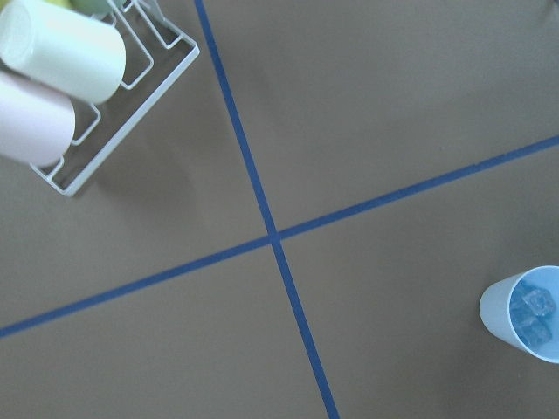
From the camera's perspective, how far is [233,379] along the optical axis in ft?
1.351

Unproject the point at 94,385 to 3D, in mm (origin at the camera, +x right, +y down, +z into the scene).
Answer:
(-191, 179, 418)

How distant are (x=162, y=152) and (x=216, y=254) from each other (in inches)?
5.24

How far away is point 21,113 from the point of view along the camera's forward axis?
1.109ft

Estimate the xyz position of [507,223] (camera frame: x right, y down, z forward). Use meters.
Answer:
(0.239, 0.013, 0.427)

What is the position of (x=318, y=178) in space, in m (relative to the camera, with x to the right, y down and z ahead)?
(0.042, -0.037, 0.448)

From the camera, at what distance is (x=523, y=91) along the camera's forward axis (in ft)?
1.493

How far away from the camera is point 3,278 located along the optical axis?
17.48 inches

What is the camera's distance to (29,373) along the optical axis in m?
0.423

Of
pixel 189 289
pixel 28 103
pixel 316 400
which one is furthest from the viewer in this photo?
pixel 189 289

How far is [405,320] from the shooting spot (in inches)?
16.32

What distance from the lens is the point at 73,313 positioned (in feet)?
1.421

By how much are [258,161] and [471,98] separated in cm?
25.0

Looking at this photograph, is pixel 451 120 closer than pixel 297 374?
No

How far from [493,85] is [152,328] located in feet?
1.511

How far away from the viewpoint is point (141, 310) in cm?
43.0

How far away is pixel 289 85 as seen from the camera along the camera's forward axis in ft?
1.544

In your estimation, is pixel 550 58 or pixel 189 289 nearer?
pixel 189 289

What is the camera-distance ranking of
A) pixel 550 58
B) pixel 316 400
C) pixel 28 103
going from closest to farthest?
pixel 28 103 < pixel 316 400 < pixel 550 58

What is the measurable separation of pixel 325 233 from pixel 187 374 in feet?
0.667

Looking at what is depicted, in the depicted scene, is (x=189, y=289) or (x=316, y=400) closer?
(x=316, y=400)

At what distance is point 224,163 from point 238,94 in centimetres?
8.5

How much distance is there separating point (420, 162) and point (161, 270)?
12.01 inches
